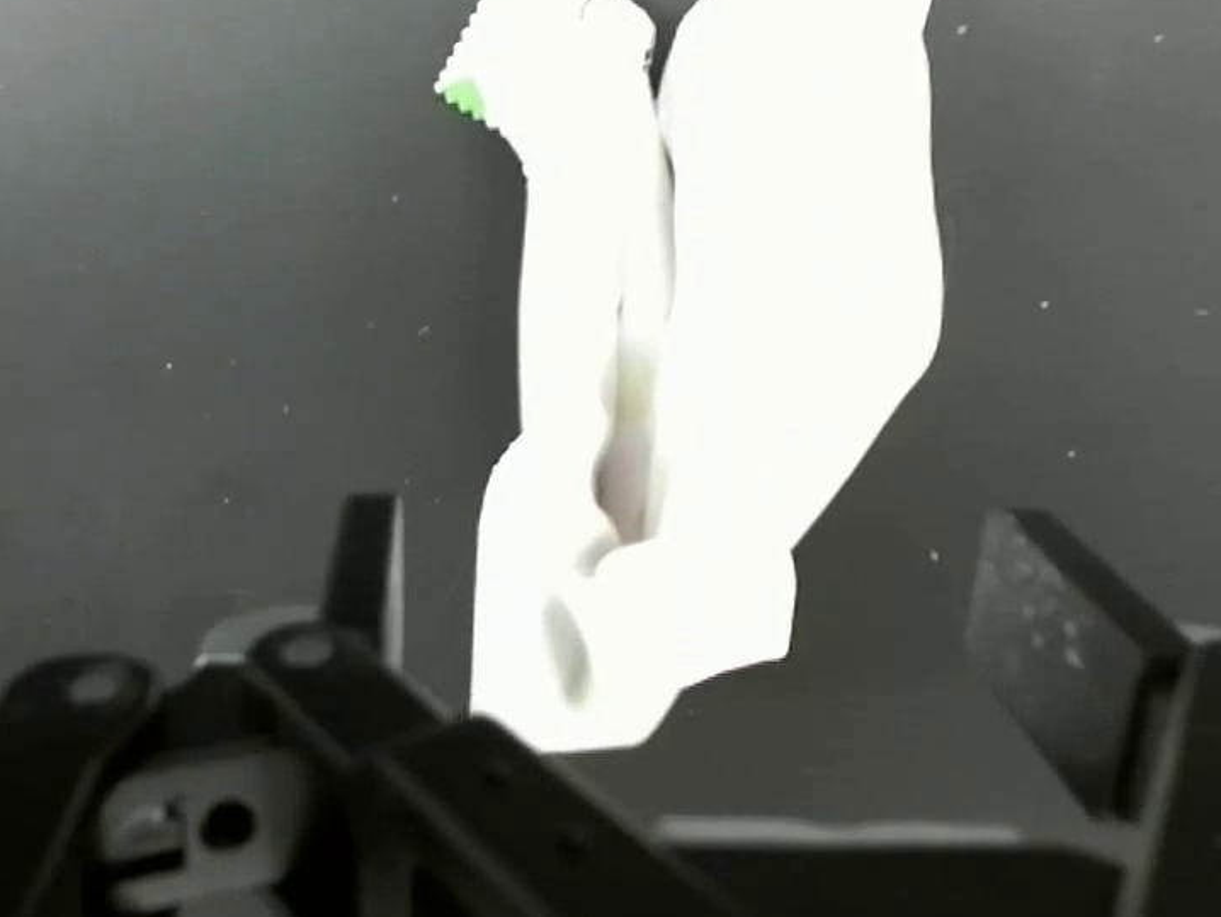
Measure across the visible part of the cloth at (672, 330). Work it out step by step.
Real span ≈ 7.7 cm
Edge pixels: (517, 330), (939, 330)
Span in pixels = 939 - 517 = 422 px
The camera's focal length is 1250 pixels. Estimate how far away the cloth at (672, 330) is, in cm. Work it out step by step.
Distance = focal length × real span / span in pixels = 1250 × 7.7 / 422 = 22.8 cm
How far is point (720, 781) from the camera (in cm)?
29.5
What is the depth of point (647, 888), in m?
0.080
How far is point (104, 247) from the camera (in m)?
0.287
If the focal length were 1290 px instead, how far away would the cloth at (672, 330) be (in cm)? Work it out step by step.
Distance = focal length × real span / span in pixels = 1290 × 7.7 / 422 = 23.5 cm
